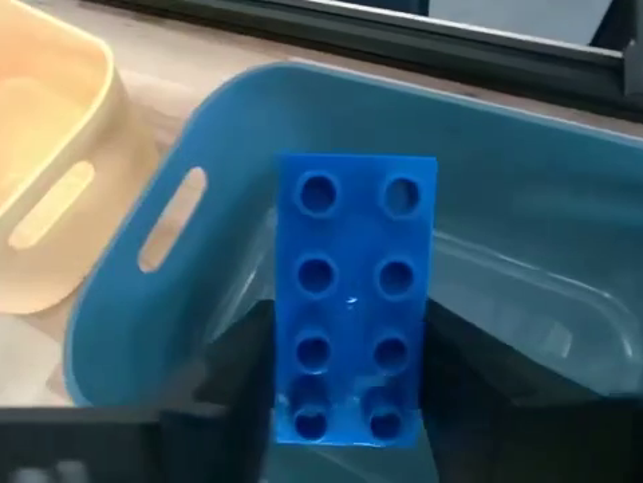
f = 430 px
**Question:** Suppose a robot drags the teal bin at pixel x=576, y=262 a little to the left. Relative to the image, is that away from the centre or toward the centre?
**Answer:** toward the centre

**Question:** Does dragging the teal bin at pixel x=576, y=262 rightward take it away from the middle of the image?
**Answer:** yes

